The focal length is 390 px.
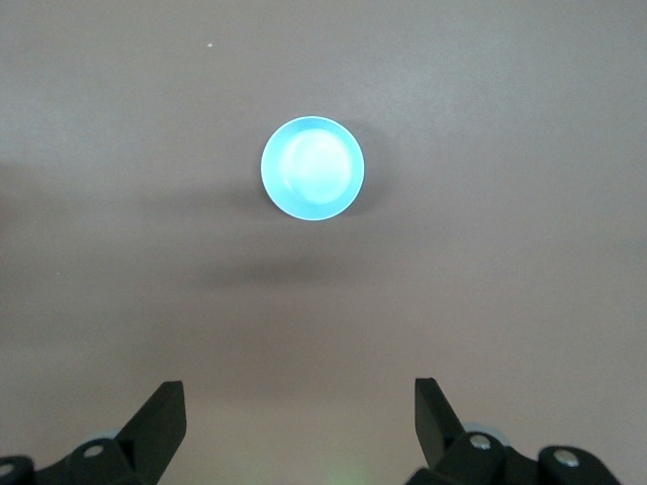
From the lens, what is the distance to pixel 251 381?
0.58 meters

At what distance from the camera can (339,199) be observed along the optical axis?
0.48 meters

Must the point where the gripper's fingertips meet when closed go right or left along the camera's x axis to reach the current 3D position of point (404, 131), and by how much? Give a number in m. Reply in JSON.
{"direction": "right", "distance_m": 0.108}

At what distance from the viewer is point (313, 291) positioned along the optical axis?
53.8cm

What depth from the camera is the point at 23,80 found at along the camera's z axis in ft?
1.60

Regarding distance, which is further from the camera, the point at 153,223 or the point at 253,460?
the point at 253,460

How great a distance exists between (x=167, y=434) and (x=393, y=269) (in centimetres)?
41.8

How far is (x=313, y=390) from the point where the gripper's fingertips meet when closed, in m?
0.44

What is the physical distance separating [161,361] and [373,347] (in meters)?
0.32

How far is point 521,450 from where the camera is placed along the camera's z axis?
0.58 m

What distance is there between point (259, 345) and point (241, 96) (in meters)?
0.34

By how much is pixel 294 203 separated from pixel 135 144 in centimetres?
22.0

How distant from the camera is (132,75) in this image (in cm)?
47.9

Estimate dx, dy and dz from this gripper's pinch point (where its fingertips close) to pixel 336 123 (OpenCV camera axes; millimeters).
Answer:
(22, -196, 277)

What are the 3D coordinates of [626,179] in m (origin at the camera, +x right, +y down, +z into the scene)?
(0.369, -0.080, 0.476)

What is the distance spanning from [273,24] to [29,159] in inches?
14.39

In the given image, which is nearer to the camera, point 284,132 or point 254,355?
point 284,132

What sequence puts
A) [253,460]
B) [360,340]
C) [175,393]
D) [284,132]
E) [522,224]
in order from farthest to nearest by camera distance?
1. [253,460]
2. [360,340]
3. [522,224]
4. [284,132]
5. [175,393]

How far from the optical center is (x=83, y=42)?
47.3 centimetres

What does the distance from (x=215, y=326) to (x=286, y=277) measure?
130 millimetres

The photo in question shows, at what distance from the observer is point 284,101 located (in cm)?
47.9

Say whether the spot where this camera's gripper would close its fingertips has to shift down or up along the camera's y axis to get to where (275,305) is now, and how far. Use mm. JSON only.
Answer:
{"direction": "down", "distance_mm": 26}

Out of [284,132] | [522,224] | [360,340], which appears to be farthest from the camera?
[360,340]

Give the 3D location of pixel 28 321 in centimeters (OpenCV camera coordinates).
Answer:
(-44.3, 11.6, 57.8)

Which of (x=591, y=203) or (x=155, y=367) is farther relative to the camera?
(x=155, y=367)

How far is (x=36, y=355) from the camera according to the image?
23.30 inches

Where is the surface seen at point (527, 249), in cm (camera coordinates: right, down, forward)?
(26.2, 0.6, 50.6)
